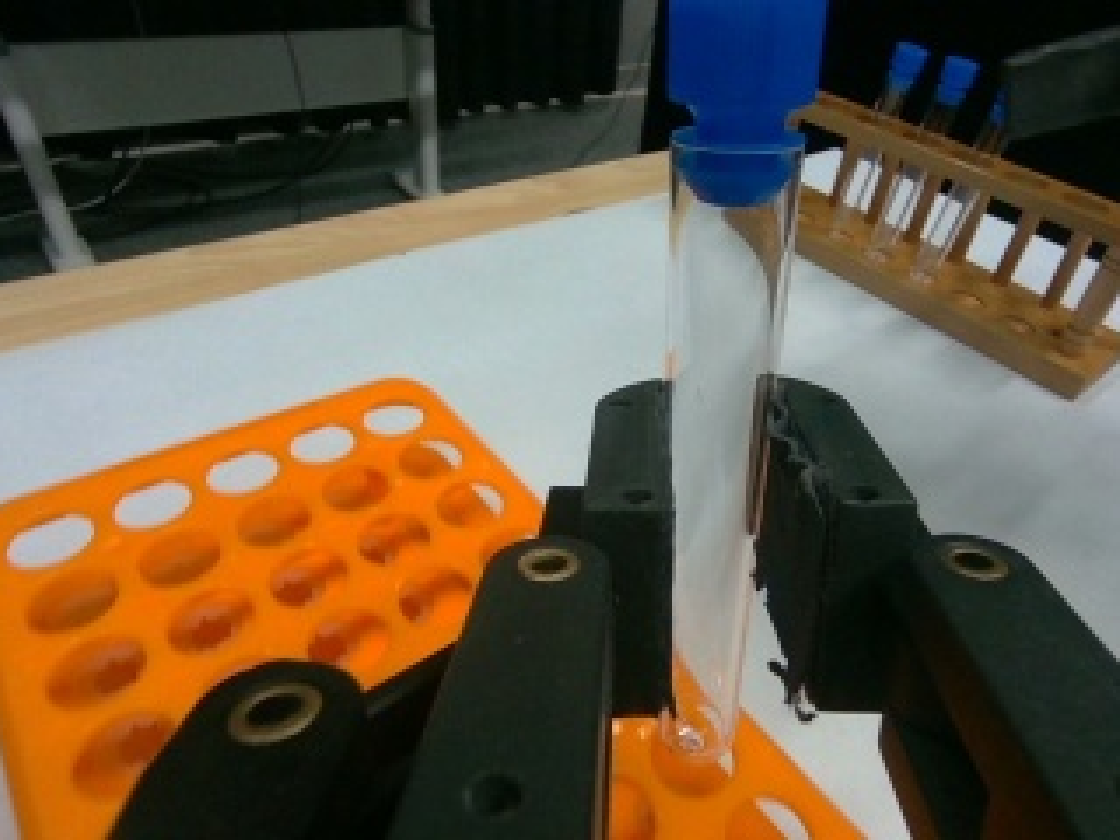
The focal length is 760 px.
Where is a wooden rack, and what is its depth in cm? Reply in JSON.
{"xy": [1048, 341], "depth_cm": 39.8}
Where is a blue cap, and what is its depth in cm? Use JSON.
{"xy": [743, 43], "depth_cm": 6.1}
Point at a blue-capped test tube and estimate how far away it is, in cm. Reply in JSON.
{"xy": [957, 78], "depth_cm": 38.5}
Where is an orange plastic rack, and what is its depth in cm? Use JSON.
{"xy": [295, 537], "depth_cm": 19.4}
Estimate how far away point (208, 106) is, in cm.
149.7
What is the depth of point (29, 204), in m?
1.621
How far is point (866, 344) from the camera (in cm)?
39.9
